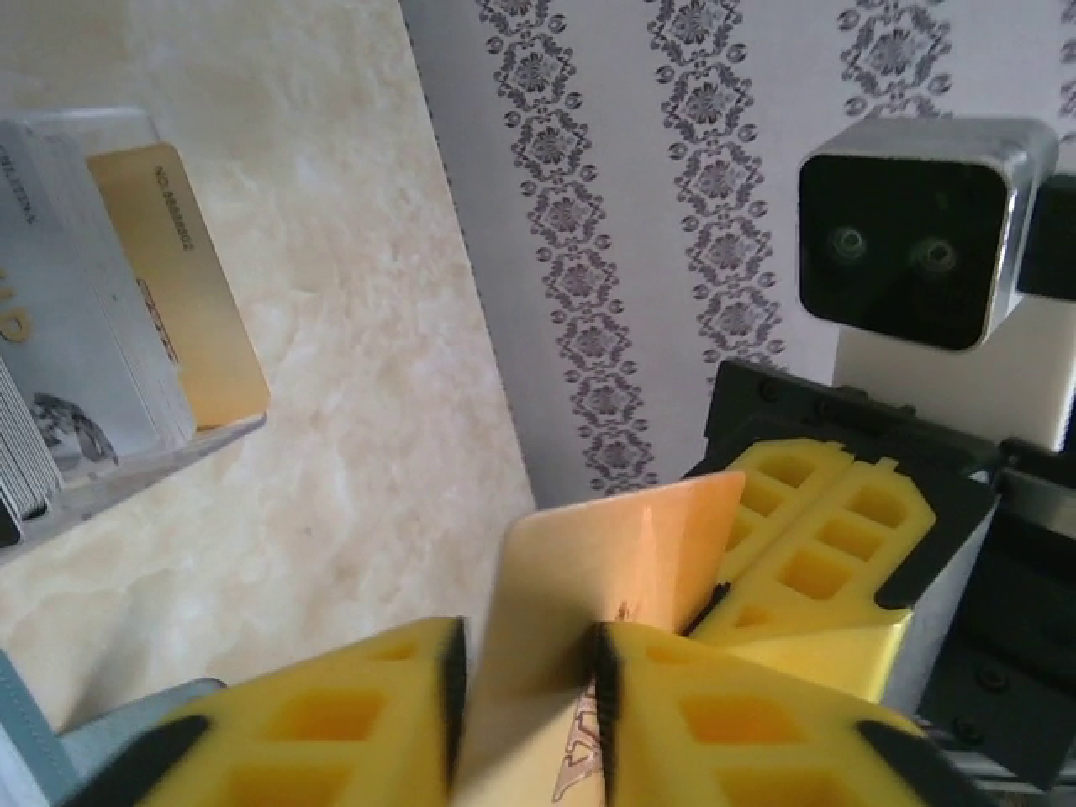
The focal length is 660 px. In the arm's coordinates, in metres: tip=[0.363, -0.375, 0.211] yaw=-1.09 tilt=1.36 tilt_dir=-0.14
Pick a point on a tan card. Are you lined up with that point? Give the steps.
Tan card: pixel (622, 557)
Spot straight below the gripper: (532, 650)
Offset right in the image ≈ -0.006 m, after correcting for the viewing angle (in raw pixels, the point is right of the landing spot)
Offset up in the image ≈ 0.011 m
Image right, in the arm's axes = (cos(yaw), sin(yaw)) = (cos(-1.09), sin(-1.09)) = (0.462, -0.887)
Image up, in the arm's axes = (-sin(yaw), cos(yaw)) = (0.887, 0.462)
Move = offset right × image right + offset up × image up = -0.006 × (0.462, -0.887) + 0.011 × (0.887, 0.462) = (0.007, 0.010) m
Goal = tip + move = (0.363, -0.375) + (0.007, 0.010) = (0.370, -0.365) m
Distance to move = √(0.007² + 0.010²) = 0.012 m
Lined up (within 0.02 m)? 0.012 < 0.02, so yes
